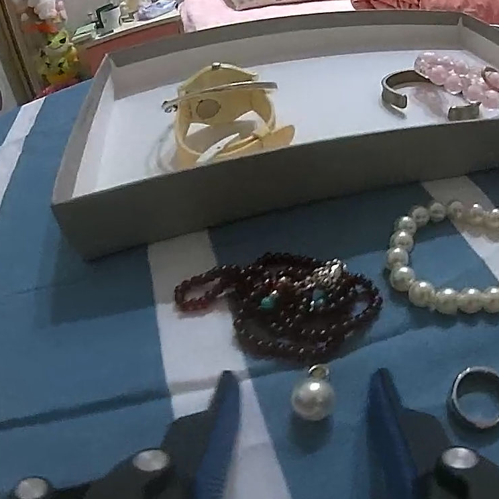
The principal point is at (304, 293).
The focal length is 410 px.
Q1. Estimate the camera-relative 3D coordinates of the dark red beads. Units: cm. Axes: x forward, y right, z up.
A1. 14.5, -0.6, -0.9

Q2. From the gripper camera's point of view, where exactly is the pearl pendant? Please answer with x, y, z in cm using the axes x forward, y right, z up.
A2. 11.9, 0.2, -3.4

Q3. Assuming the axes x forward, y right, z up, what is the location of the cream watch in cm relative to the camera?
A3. 22.9, -5.1, 9.6

